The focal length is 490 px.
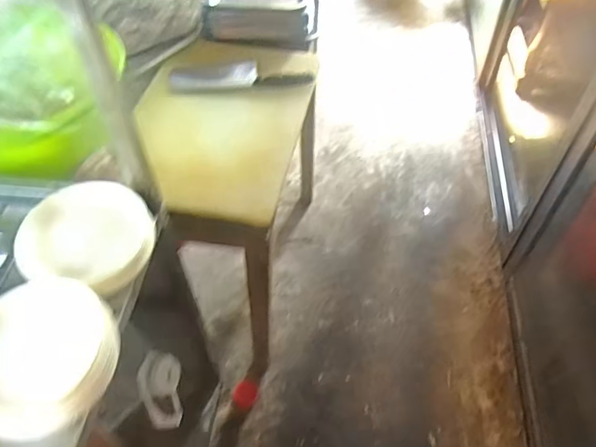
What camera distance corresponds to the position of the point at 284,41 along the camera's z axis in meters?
1.145

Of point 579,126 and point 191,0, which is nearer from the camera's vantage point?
point 579,126

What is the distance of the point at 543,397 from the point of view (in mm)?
1318

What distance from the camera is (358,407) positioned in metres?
1.354

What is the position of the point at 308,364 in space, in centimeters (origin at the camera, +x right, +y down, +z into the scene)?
(3.1, 41.7, 142.4)

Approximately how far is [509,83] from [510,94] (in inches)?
2.05

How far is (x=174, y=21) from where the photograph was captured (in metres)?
1.248

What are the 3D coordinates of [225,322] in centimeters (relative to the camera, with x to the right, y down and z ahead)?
(-22.2, 30.4, 148.2)

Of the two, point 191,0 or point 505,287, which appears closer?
point 191,0

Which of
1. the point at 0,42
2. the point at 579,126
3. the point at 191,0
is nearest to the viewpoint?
the point at 0,42

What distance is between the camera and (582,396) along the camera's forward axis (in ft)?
4.158

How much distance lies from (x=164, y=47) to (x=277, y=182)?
471 millimetres

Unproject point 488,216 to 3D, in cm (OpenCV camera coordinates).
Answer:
(68.1, -2.3, 175.1)

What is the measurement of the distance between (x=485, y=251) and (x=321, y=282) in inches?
22.26

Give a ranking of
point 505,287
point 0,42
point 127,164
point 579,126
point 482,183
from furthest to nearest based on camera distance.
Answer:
point 482,183
point 505,287
point 579,126
point 0,42
point 127,164

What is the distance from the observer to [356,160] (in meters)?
1.938

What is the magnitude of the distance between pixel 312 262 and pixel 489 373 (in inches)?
25.03

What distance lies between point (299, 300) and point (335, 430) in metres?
0.409

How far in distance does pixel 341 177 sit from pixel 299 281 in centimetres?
50.0

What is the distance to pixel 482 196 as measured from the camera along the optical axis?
1.790m

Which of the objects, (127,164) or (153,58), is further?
(153,58)

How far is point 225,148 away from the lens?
0.954 meters

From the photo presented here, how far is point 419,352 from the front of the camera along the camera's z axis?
4.734ft
